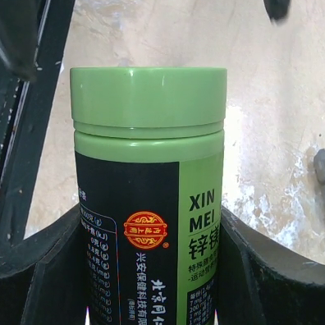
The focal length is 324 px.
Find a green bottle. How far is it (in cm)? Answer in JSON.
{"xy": [147, 213], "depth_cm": 9.1}
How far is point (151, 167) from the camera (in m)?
0.09
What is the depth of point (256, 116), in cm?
32.1
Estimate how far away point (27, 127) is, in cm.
33.7
